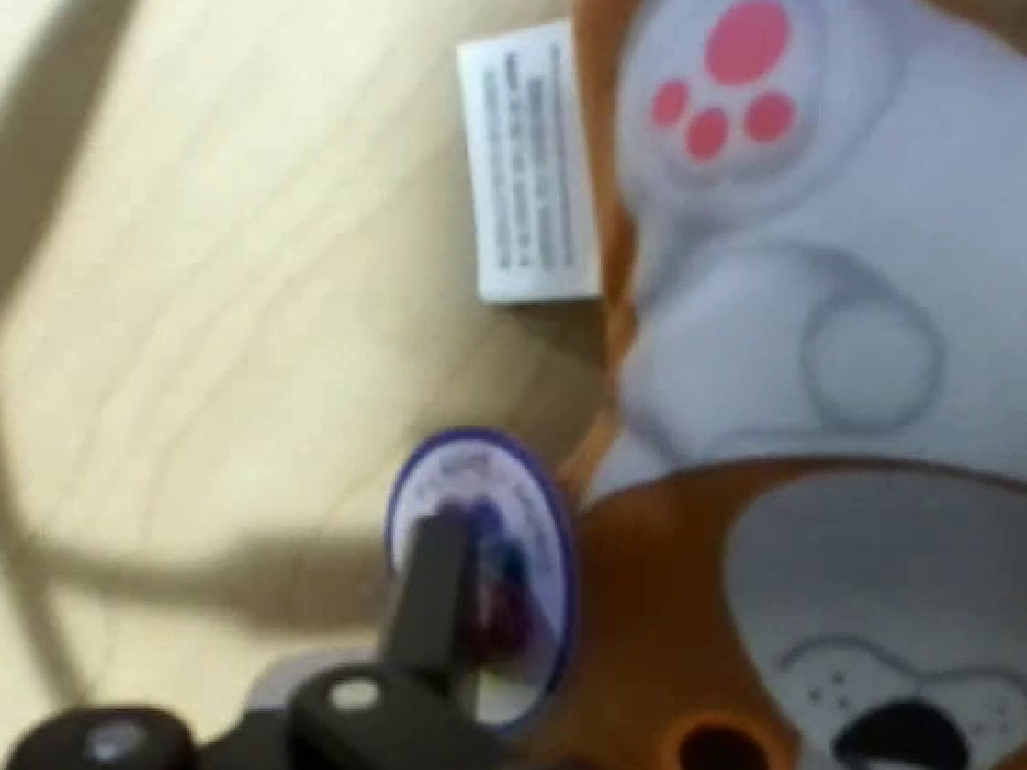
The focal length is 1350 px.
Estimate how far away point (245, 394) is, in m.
0.182
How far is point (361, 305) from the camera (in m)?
0.180
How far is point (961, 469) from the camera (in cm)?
13.4
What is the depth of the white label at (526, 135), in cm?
16.6
